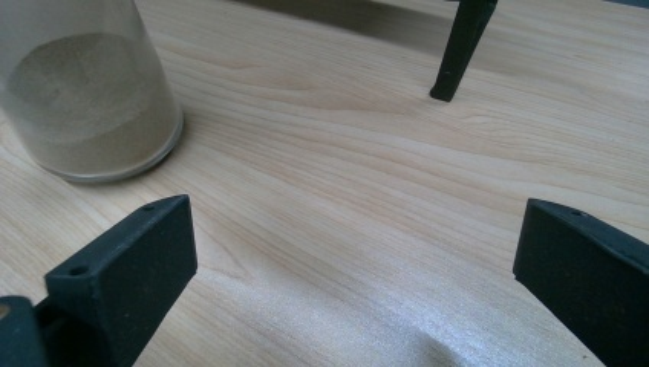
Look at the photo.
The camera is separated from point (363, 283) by 104 mm.
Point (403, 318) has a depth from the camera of 97 mm.
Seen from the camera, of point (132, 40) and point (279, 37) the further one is point (279, 37).
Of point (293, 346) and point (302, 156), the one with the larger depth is point (302, 156).
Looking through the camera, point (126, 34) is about 106 mm away.
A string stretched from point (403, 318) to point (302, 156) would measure 75 mm.
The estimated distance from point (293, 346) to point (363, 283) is 28 mm.
